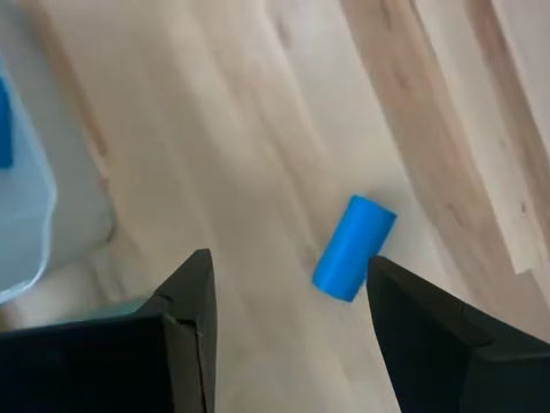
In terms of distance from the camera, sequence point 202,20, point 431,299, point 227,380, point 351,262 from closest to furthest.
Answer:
1. point 431,299
2. point 351,262
3. point 202,20
4. point 227,380

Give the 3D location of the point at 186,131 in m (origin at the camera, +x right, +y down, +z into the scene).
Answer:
(-0.059, -0.050, 0.249)

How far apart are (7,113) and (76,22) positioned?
7.5 centimetres

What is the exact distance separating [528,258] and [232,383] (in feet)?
0.727

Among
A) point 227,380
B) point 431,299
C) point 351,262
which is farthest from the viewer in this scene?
point 227,380

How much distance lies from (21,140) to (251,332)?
0.204m

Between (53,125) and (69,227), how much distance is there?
0.222ft

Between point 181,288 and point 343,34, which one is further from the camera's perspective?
point 343,34

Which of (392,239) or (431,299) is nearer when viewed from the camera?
(431,299)

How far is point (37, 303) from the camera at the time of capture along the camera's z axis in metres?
0.269

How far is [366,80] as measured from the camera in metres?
0.237

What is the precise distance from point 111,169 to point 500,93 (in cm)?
26.0

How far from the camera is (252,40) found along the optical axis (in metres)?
0.240

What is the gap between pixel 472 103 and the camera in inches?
9.18

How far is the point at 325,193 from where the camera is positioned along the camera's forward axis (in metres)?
0.245

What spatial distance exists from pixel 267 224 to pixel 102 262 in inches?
4.69

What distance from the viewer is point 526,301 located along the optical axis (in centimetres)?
24.4

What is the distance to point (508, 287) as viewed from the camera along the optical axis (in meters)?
0.243

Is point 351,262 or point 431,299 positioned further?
point 351,262

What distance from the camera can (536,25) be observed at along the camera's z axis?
0.743ft

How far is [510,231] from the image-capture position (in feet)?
0.787

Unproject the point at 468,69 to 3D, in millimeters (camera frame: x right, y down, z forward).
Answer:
(123, -87, 231)

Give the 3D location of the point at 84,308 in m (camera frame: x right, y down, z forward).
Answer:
(-0.136, 0.072, 0.266)
